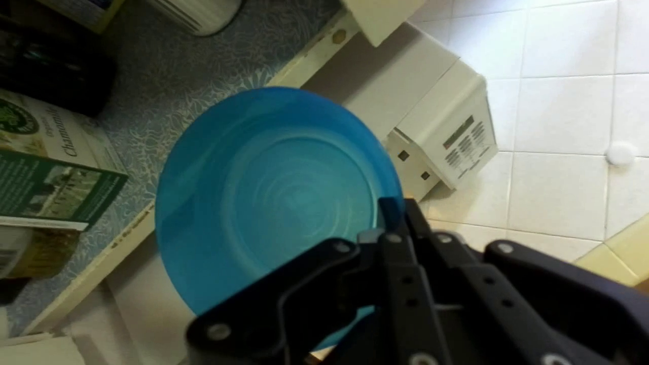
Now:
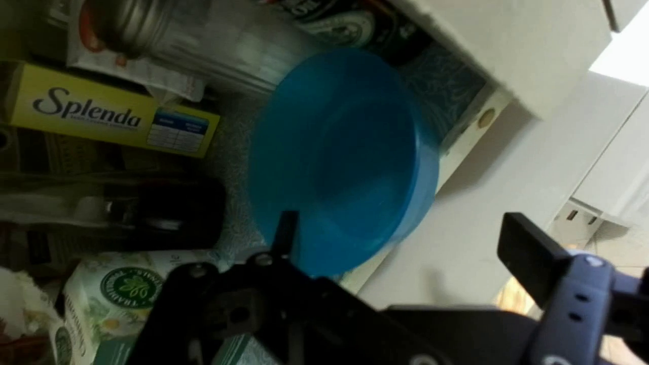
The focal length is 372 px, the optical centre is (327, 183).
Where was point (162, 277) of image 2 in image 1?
[34, 117]
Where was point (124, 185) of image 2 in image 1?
[9, 22]
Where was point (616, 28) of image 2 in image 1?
out of view
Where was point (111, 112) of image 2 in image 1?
out of view
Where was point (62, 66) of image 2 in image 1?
out of view
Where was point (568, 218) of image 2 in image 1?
[400, 158]
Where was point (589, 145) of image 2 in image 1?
[416, 92]
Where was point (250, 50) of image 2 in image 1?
out of view
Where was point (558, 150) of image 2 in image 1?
[396, 93]
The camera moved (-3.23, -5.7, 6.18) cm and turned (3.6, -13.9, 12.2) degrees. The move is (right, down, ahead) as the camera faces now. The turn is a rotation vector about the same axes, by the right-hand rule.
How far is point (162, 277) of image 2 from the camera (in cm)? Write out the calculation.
In image 1: (34, 117)
Lens distortion: small
Corrected for the turn = (34, 117) rotated by (-3.6, 13.9, -12.2) degrees = (156, 194)
Shift in y = 194 - 277 = -83 px
Pixels from centre = 194 - 183 = 11 px
Depth = (focal length * move down - pixels from centre * move ahead) / shift = (372 * (-5.7) - 11 * 6.18) / (-83) = (-2120.4 - 67.98) / (-83) = -2188.38 / (-83) = 26.4 cm
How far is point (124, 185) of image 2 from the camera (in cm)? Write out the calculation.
In image 1: (9, 22)
Lens distortion: small
Corrected for the turn = (9, 22) rotated by (-3.6, 13.9, -12.2) degrees = (125, 121)
Shift in y = 121 - 185 = -64 px
Pixels from centre = 121 - 183 = -62 px
Depth = (focal length * move down - pixels from centre * move ahead) / shift = (372 * (-5.7) - (-62) * 6.18) / (-64) = (-2120.4 - (-383.16)) / (-64) = -1737.24 / (-64) = 27.1 cm
